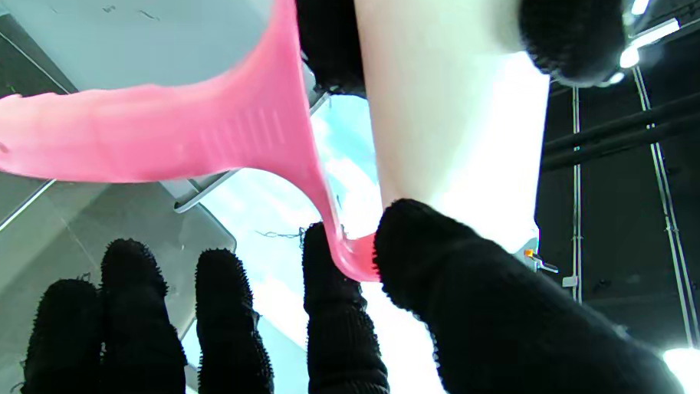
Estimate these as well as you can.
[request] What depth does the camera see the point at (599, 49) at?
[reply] roughly 0.08 m
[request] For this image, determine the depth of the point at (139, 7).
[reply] roughly 0.29 m
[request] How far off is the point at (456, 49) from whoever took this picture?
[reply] roughly 0.10 m
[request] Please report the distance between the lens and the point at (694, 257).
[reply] roughly 2.55 m
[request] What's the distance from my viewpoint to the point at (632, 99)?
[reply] roughly 3.26 m
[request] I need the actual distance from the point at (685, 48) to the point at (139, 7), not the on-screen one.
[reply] roughly 3.85 m
